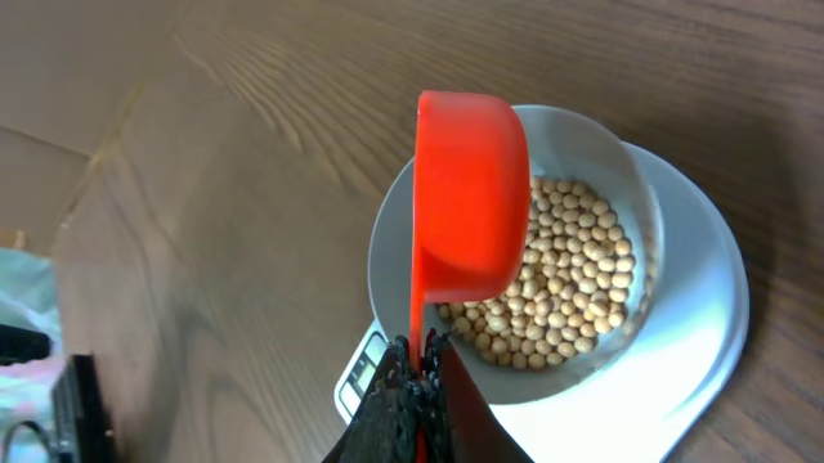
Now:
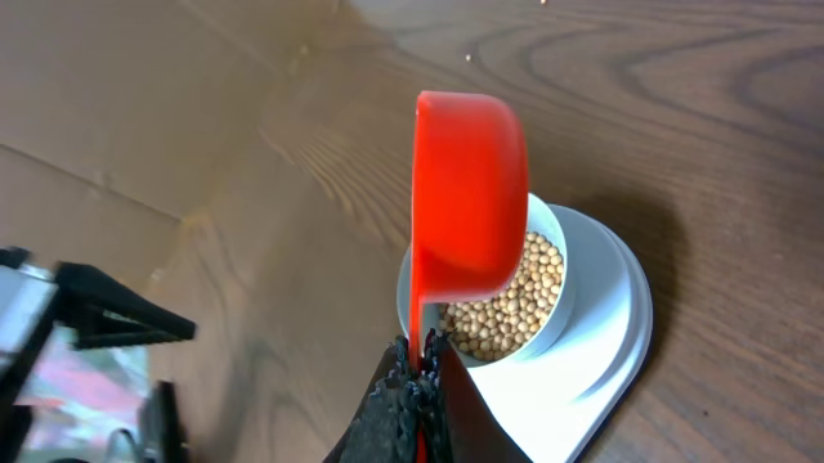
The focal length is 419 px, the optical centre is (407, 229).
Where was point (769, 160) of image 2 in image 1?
out of view
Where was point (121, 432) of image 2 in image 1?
[25, 425]
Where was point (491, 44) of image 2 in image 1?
out of view
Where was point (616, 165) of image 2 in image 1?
[673, 76]
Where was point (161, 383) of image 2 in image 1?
[77, 358]
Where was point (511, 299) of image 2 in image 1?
[533, 278]
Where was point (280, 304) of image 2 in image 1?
[212, 261]
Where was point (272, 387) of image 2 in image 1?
[208, 366]
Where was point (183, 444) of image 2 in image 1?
[108, 431]
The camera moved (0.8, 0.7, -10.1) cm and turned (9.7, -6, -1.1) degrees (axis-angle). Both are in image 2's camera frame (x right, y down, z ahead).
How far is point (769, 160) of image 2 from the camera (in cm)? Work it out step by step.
Same point in image 1: out of view, so can't triangulate
Depth by eye ≈ 25.1 cm
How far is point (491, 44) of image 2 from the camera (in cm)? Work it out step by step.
Same point in image 1: out of view, so can't triangulate
Depth by eye ≈ 47.9 cm
